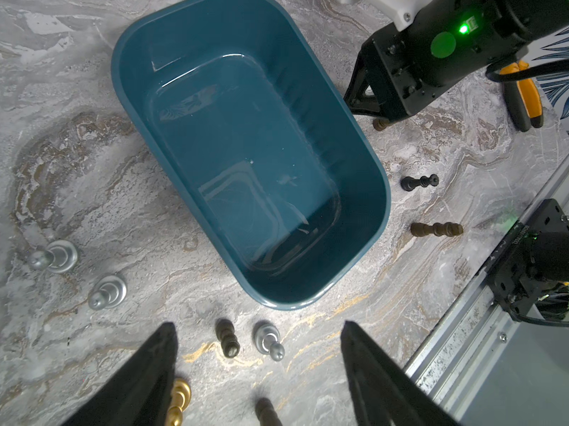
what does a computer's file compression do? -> it makes files smaller so they take up less storage and are quicker to send.
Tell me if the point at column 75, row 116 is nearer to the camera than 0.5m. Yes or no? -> yes
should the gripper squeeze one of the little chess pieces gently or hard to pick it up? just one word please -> gently
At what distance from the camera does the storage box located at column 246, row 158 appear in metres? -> 0.244
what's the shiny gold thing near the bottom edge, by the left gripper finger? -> a gold chess piece
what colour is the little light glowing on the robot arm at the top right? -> the little light is glowing green.
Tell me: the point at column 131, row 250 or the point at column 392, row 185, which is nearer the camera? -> point at column 131, row 250
